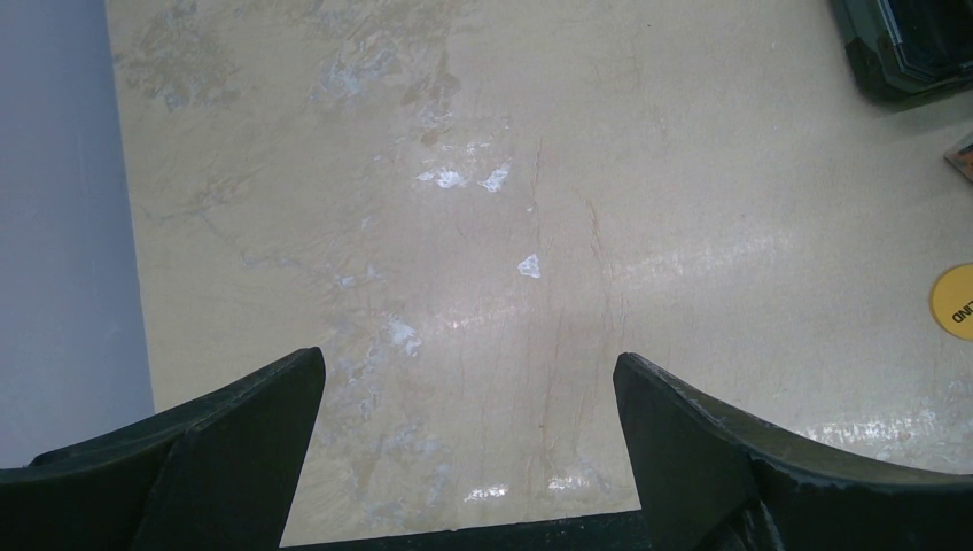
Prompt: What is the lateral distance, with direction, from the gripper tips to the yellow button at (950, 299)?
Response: right by 0.295 m

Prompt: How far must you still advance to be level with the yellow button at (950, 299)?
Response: approximately 0.115 m

